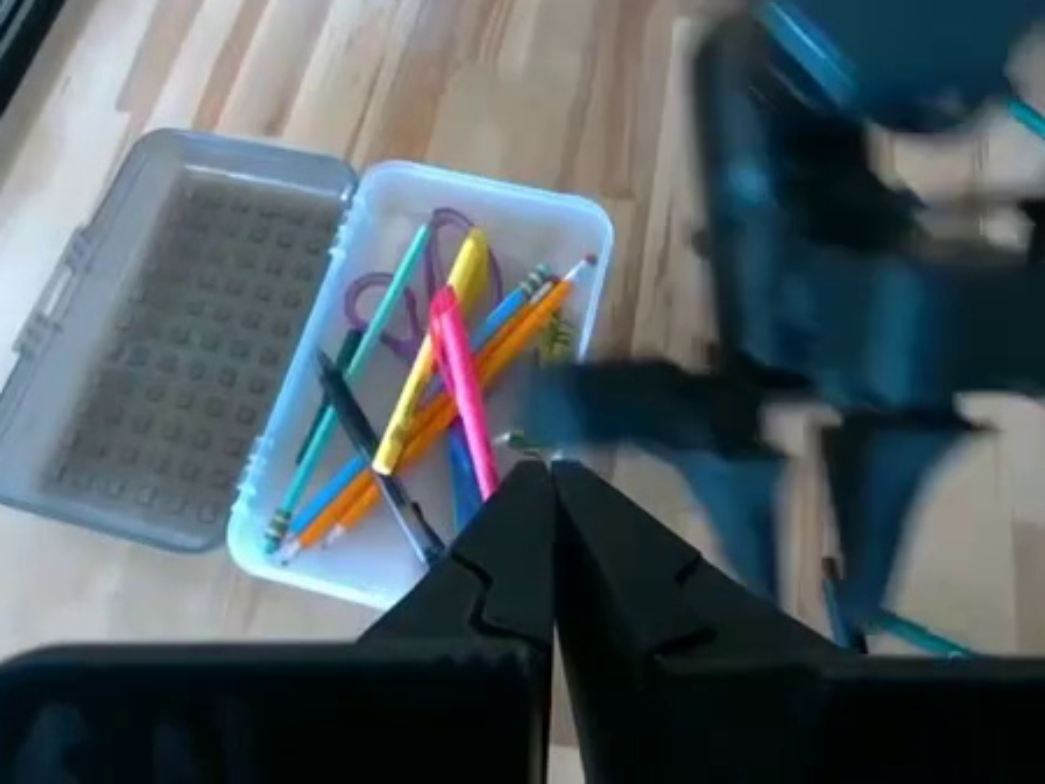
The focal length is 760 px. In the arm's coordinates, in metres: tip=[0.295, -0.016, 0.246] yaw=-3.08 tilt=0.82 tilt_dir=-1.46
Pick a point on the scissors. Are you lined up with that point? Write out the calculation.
Scissors: pixel (448, 222)
Going straight down, the gripper lands at: (546, 668)
Error right in the picture ≈ -0.047 m
Error up in the picture ≈ 0.226 m
Picture right, in the arm's axes = (cos(yaw), sin(yaw)) = (cos(-3.08), sin(-3.08)) = (-0.998, -0.062)
Picture up, in the arm's axes = (-sin(yaw), cos(yaw)) = (0.062, -0.998)
Move = error right × picture right + error up × picture up = -0.047 × (-0.998, -0.062) + 0.226 × (0.062, -0.998) = (0.061, -0.223) m
Target = tip + move = (0.295, -0.016) + (0.061, -0.223) = (0.356, -0.239) m
Length of the move = √(0.061² + (-0.223)²) = 0.231 m
Lined up (within 0.02 m)? 0.231 ≥ 0.02, so no
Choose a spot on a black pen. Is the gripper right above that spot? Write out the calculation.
Black pen: pixel (359, 431)
Going straight down, the gripper lands at: (546, 668)
Error right in the picture ≈ -0.085 m
Error up in the picture ≈ 0.101 m
Picture right, in the arm's axes = (cos(yaw), sin(yaw)) = (cos(-3.08), sin(-3.08)) = (-0.998, -0.062)
Picture up, in the arm's axes = (-sin(yaw), cos(yaw)) = (0.062, -0.998)
Move = error right × picture right + error up × picture up = -0.085 × (-0.998, -0.062) + 0.101 × (0.062, -0.998) = (0.091, -0.096) m
Target = tip + move = (0.295, -0.016) + (0.091, -0.096) = (0.386, -0.112) m
Length of the move = √(0.091² + (-0.096)²) = 0.132 m
Lined up (within 0.02 m)? 0.132 ≥ 0.02, so no
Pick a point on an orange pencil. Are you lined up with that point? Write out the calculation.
Orange pencil: pixel (510, 343)
Going straight down, the gripper lands at: (546, 668)
Error right in the picture ≈ -0.013 m
Error up in the picture ≈ 0.146 m
Picture right, in the arm's axes = (cos(yaw), sin(yaw)) = (cos(-3.08), sin(-3.08)) = (-0.998, -0.062)
Picture up, in the arm's axes = (-sin(yaw), cos(yaw)) = (0.062, -0.998)
Move = error right × picture right + error up × picture up = -0.013 × (-0.998, -0.062) + 0.146 × (0.062, -0.998) = (0.022, -0.145) m
Target = tip + move = (0.295, -0.016) + (0.022, -0.145) = (0.317, -0.161) m
Length of the move = √(0.022² + (-0.145)²) = 0.147 m
Lined up (within 0.02 m)? 0.147 ≥ 0.02, so no
